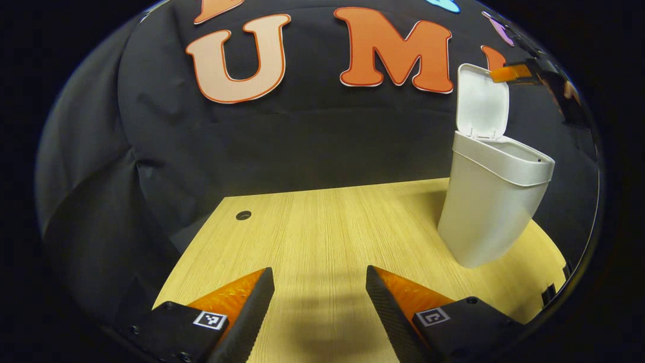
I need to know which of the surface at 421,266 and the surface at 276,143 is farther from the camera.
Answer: That's the surface at 276,143.
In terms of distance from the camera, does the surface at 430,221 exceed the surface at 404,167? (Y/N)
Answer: N
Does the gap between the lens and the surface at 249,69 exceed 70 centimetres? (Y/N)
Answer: N
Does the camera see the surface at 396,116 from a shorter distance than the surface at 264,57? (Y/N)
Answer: N
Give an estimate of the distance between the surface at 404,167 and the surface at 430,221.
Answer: Just about 21.3 centimetres.
